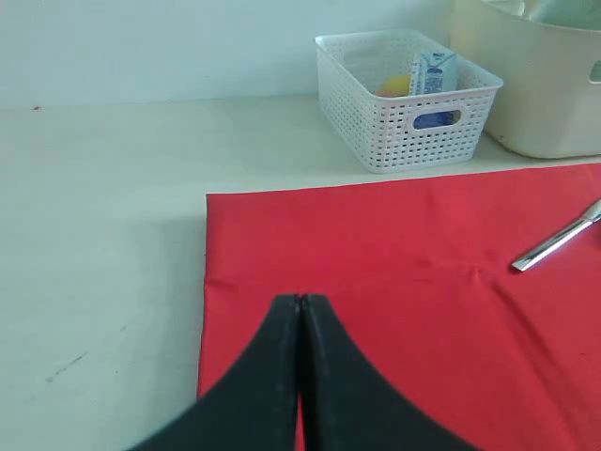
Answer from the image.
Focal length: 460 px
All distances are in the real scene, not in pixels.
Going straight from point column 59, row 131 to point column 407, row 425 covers 61.4 centimetres.
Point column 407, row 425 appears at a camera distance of 6.5 centimetres.
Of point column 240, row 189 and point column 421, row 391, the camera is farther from point column 240, row 189.
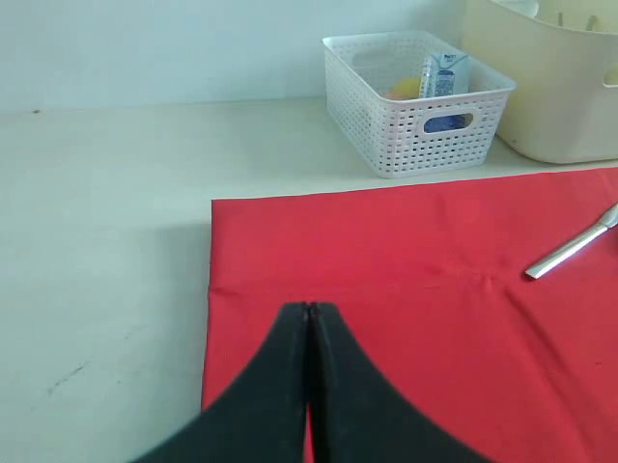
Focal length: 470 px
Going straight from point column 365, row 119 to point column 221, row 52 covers 23.8 centimetres.
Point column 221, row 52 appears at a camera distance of 62.1 centimetres.
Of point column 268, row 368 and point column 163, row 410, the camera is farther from point column 163, row 410.
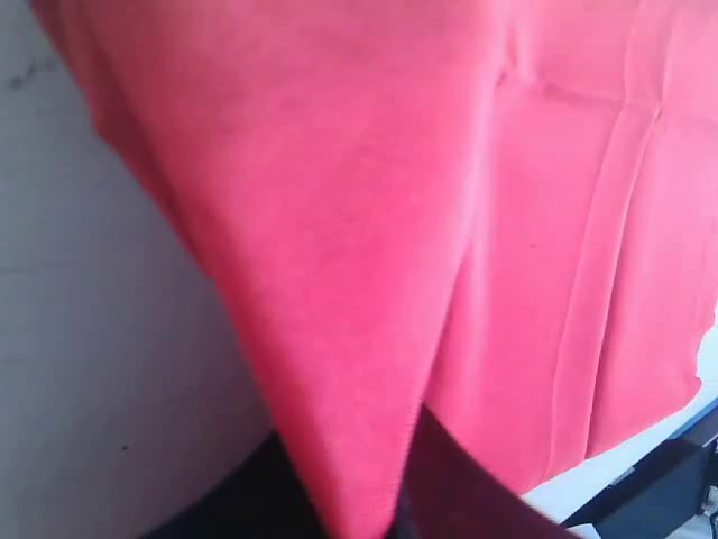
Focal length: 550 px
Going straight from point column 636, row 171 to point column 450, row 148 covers 18.9 centimetres.
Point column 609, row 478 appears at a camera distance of 49.3 centimetres.
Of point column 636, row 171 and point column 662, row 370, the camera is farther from point column 662, row 370.
